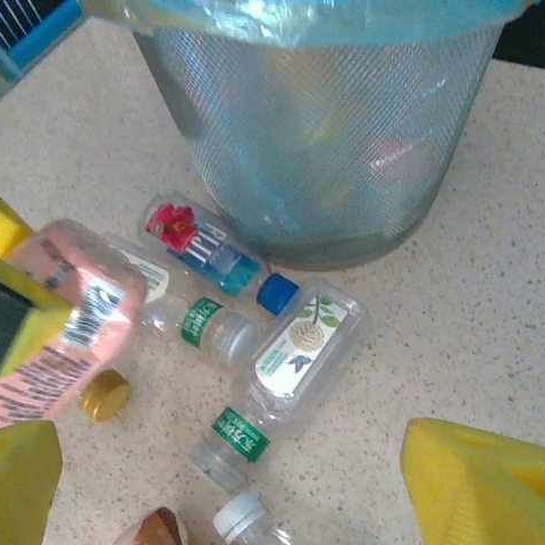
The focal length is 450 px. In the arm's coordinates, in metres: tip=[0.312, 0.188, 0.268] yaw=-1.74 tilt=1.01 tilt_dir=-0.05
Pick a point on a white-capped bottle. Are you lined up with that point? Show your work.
White-capped bottle: pixel (298, 358)
Going straight down, the gripper lands at: (300, 513)
Gap right in the image ≈ 0.011 m
Gap up in the image ≈ 0.091 m
Image right, in the arm's axes = (cos(yaw), sin(yaw)) = (cos(-1.74), sin(-1.74)) = (-0.168, -0.986)
Image up, in the arm's axes = (-sin(yaw), cos(yaw)) = (0.986, -0.168)
Move = gap right * image right + gap up * image up = 0.011 * (-0.168, -0.986) + 0.091 * (0.986, -0.168) = (0.088, -0.026) m
New position = tip + move = (0.312, 0.188) + (0.088, -0.026) = (0.400, 0.162) m
Distance to move = sqrt(0.088^2 + (-0.026)^2) = 0.092 m
Lined up (within 0.02 m)? 0.092 >= 0.02, so no
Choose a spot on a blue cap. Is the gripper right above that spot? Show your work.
Blue cap: pixel (278, 288)
Going straight down, the gripper lands at: (300, 513)
Gap right in the image ≈ 0.001 m
Gap up in the image ≈ 0.155 m
Image right, in the arm's axes = (cos(yaw), sin(yaw)) = (cos(-1.74), sin(-1.74)) = (-0.168, -0.986)
Image up, in the arm's axes = (-sin(yaw), cos(yaw)) = (0.986, -0.168)
Move = gap right * image right + gap up * image up = 0.001 * (-0.168, -0.986) + 0.155 * (0.986, -0.168) = (0.153, -0.027) m
New position = tip + move = (0.312, 0.188) + (0.153, -0.027) = (0.465, 0.161) m
Distance to move = sqrt(0.153^2 + (-0.027)^2) = 0.155 m
Lined up (within 0.02 m)? 0.155 >= 0.02, so no
